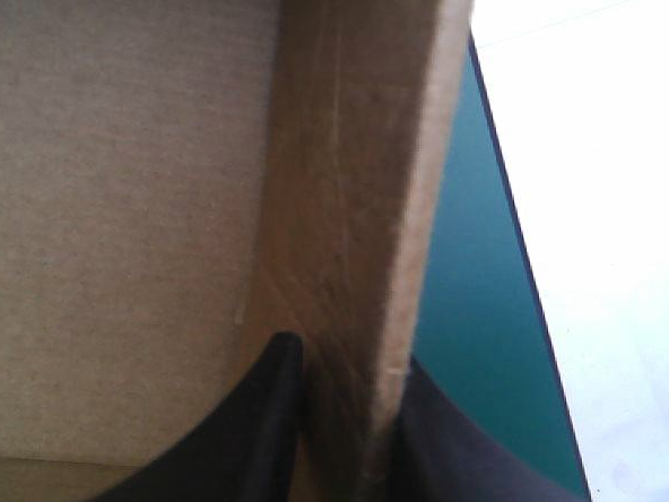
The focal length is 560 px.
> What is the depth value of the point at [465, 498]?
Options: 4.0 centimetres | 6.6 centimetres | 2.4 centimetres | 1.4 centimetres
6.6 centimetres
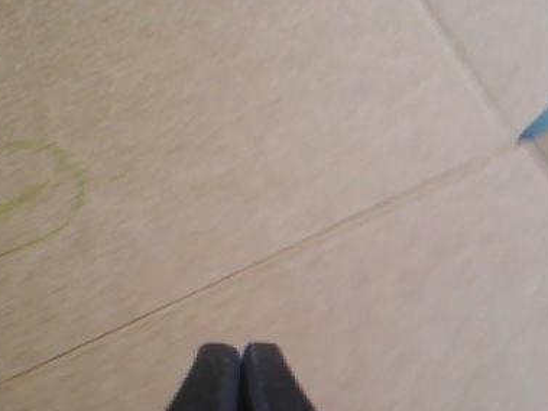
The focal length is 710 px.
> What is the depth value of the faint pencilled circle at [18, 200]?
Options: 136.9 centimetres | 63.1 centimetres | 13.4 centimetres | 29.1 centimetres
29.1 centimetres
